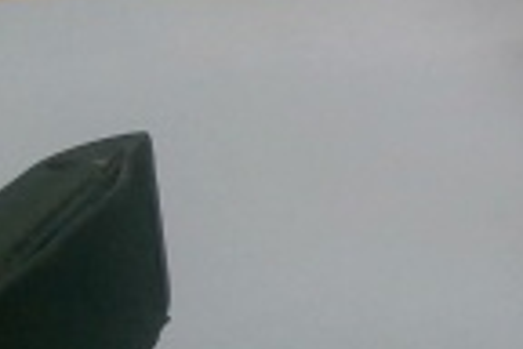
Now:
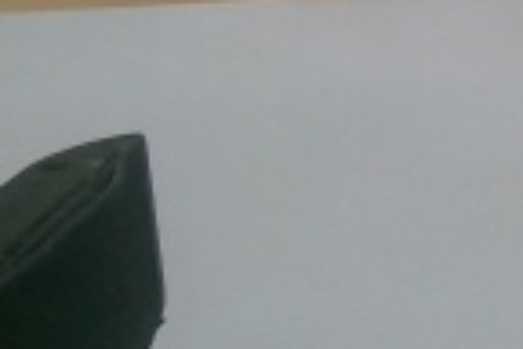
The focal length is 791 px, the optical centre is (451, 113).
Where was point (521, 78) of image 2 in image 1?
[419, 59]
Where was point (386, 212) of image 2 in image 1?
[255, 217]
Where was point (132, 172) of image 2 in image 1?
on the gripper
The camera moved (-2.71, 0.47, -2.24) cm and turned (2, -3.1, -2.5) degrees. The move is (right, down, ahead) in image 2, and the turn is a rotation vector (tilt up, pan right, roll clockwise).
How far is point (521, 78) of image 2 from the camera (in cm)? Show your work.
Same point in image 1: (419, 59)
Lens distortion: small
Corrected for the turn = (419, 59) rotated by (-2, 3.1, 2.5) degrees = (464, 86)
Parallax in x = 464 − 521 = -57 px
Pixels from centre = 464 − 451 = 13 px
Depth = (focal length × move right − pixels from centre × move ahead) ÷ parallax = (791 × (-2.71) − 13 × (-2.24)) ÷ (-57) = (-2143.61 − (-29.12)) ÷ (-57) = -2114.49 ÷ (-57) = 37.1 cm
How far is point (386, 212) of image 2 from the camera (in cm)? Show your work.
Same point in image 1: (255, 217)
Lens distortion: small
Corrected for the turn = (255, 217) rotated by (-2, 3.1, 2.5) degrees = (294, 236)
Parallax in x = 294 − 386 = -92 px
Pixels from centre = 294 − 451 = -157 px
Depth = (focal length × move right − pixels from centre × move ahead) ÷ parallax = (791 × (-2.71) − (-157) × (-2.24)) ÷ (-92) = (-2143.61 − 351.68) ÷ (-92) = -2495.29 ÷ (-92) = 27.1 cm
